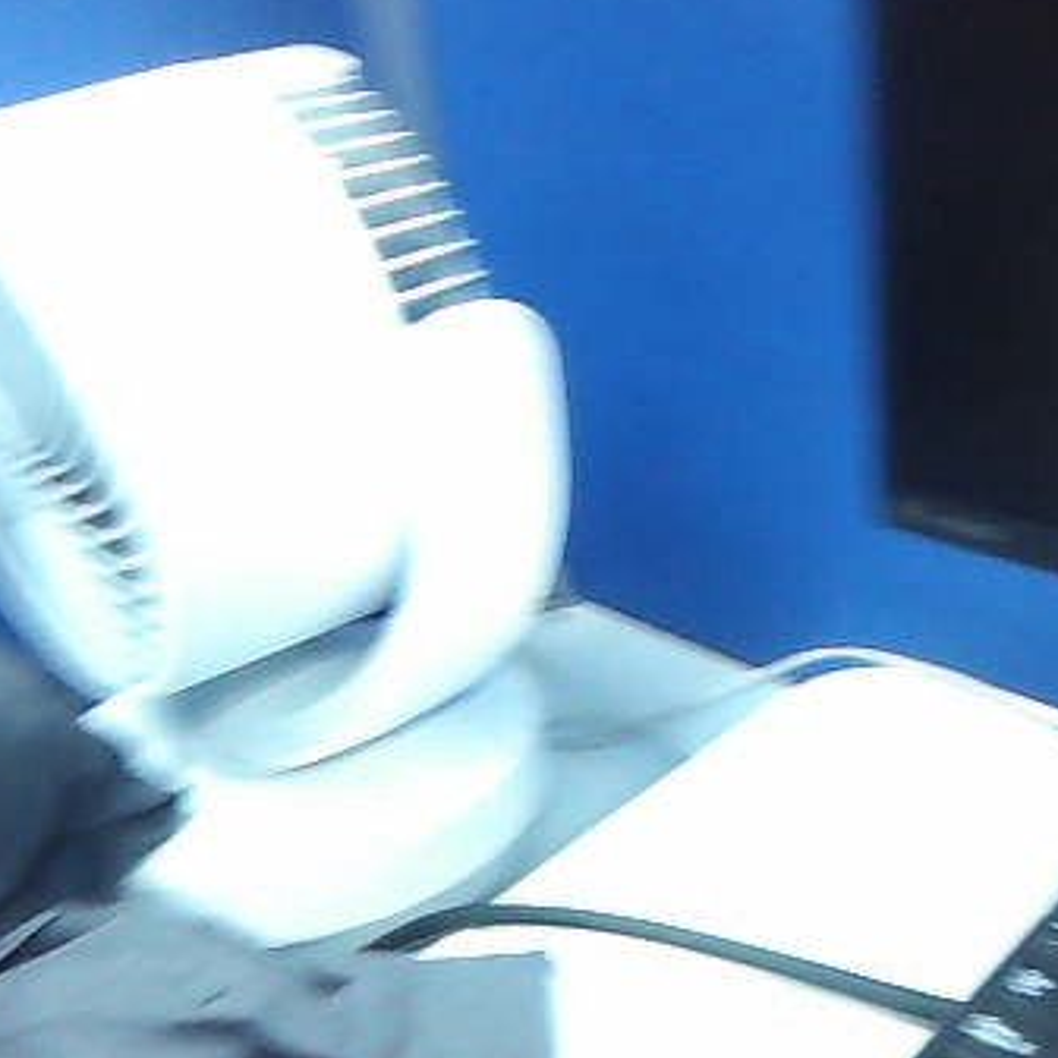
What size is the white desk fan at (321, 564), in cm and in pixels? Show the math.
Physical size ≈ 29.6 cm
Opposite edges: (67, 92), (485, 868)
Size in the image = √((485 - 67)² + (868 - 92)²) = 881 px
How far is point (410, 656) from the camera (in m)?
0.50
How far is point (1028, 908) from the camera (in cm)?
45.5
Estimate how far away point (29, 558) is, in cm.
50.6
